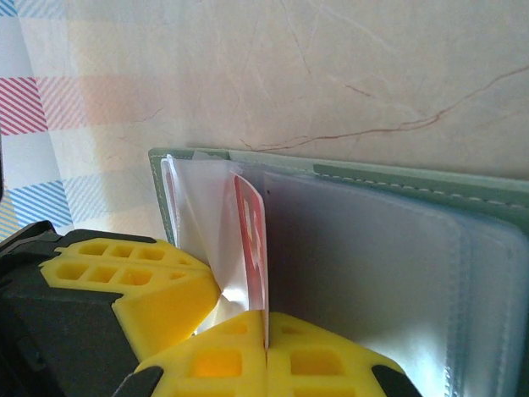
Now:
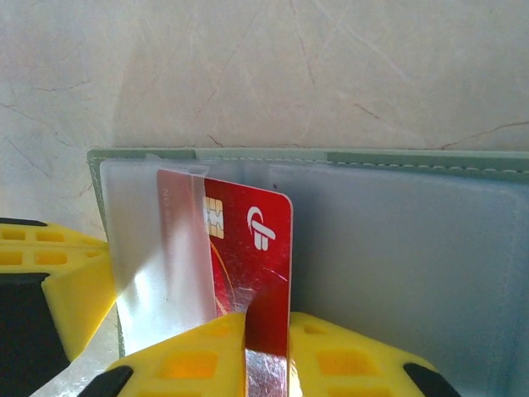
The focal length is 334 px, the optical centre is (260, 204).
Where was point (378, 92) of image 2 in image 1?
[365, 68]
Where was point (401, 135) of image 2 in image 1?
[394, 109]
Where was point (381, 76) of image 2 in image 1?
[365, 51]
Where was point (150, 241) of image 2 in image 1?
[206, 240]
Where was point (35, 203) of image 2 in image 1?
[145, 214]
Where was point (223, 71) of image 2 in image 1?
[242, 78]
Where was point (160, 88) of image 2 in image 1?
[204, 104]
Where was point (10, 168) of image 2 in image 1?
[129, 187]
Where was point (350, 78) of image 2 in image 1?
[339, 60]
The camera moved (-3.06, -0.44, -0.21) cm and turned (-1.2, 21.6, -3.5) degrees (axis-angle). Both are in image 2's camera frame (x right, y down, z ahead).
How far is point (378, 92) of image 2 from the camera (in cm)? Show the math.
Match in image 1: (365, 68)
Lens distortion: small
With the camera's turn undone = (365, 68) rotated by (1.2, -21.6, 3.5) degrees = (244, 69)
Disparity in x = 244 - 378 = -134 px
Pixels from centre = 244 - 260 = -16 px
Depth = (focal length · move right - pixels from centre · move ahead) / disparity = (334 · (-3.06) - (-16) · (-0.21)) / (-134) = (-1022.04 - 3.36) / (-134) = -1025.4 / (-134) = 7.7 cm
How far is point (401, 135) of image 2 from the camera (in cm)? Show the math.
Match in image 1: (394, 109)
Lens distortion: small
With the camera's turn undone = (394, 109) rotated by (1.2, -21.6, 3.5) degrees = (267, 113)
Disparity in x = 267 - 401 = -134 px
Pixels from centre = 267 - 260 = 7 px
Depth = (focal length · move right - pixels from centre · move ahead) / disparity = (334 · (-3.06) - 7 · (-0.21)) / (-134) = (-1022.04 - (-1.47)) / (-134) = -1020.57 / (-134) = 7.6 cm
